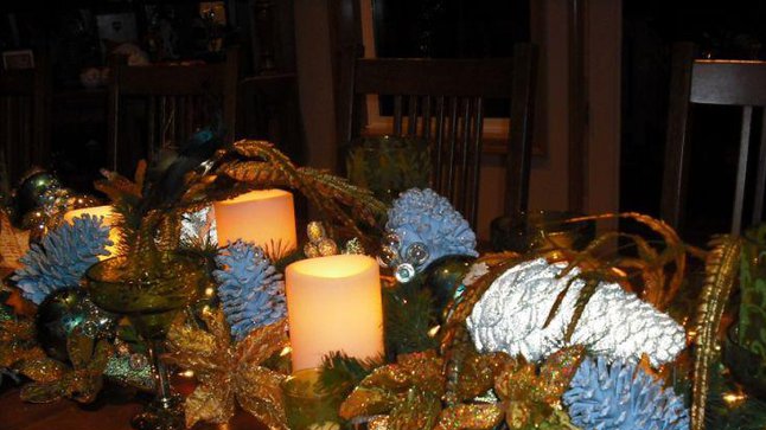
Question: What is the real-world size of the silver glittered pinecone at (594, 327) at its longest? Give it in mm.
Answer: 153 millimeters.

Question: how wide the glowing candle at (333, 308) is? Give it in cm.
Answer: 8.0 centimeters.

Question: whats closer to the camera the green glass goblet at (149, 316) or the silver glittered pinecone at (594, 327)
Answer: The silver glittered pinecone.

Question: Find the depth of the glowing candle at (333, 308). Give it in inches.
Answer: 41.5 inches.

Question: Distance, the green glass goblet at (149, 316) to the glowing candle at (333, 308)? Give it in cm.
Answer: 15.7 centimeters.

